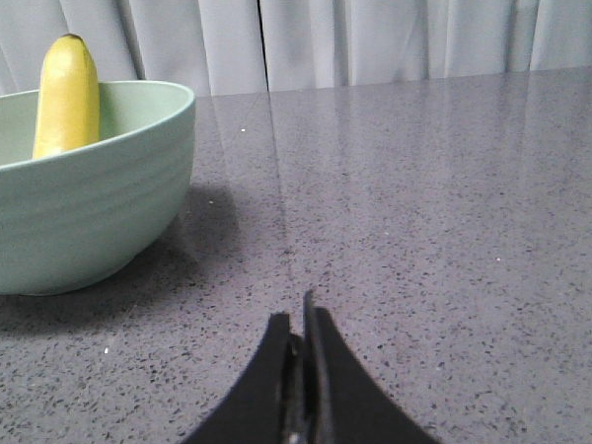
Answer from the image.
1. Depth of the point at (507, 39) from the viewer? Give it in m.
0.696 metres
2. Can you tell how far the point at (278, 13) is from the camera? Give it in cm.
69.9 centimetres
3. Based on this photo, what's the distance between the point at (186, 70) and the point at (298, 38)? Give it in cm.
18.0 centimetres
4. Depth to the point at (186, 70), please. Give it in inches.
29.7 inches
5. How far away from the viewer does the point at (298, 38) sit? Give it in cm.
71.7 centimetres
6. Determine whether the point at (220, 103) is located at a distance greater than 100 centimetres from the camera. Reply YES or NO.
NO
